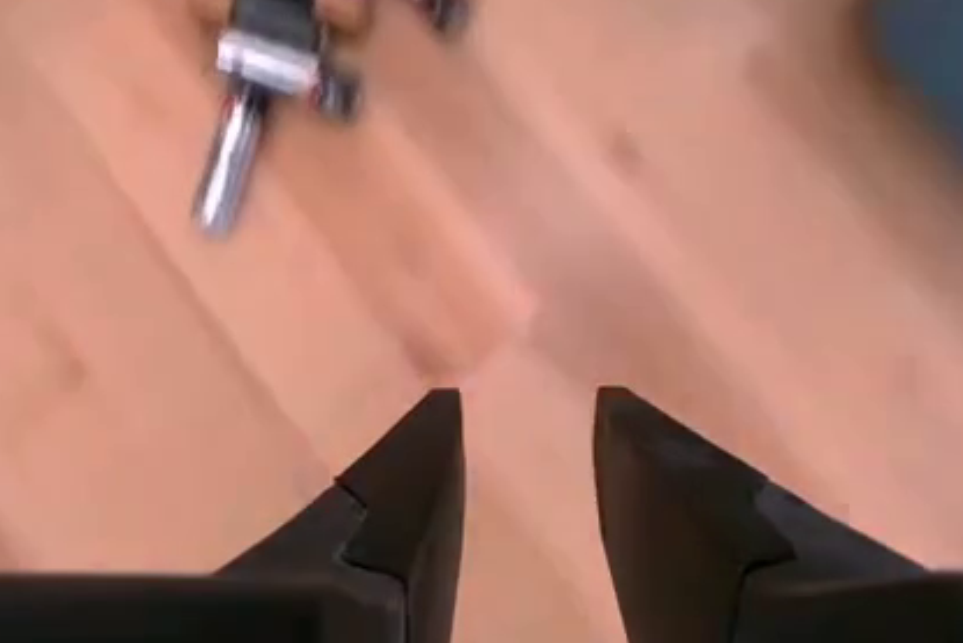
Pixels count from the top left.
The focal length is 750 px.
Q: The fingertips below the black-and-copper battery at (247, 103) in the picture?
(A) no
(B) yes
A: B
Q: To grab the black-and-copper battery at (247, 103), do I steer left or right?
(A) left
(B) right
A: A
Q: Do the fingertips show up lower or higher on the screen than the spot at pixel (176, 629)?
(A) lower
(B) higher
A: B
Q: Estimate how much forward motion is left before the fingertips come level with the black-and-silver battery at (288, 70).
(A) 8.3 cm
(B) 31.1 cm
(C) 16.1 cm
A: C
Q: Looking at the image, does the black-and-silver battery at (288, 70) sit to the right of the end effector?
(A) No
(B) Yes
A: A
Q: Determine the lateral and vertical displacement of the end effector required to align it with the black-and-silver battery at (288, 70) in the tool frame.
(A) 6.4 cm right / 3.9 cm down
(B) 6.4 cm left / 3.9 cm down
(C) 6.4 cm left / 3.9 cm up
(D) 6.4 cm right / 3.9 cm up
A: C
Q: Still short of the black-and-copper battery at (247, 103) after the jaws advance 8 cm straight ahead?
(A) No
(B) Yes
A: B
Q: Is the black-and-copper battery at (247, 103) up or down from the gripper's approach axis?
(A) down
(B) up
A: B
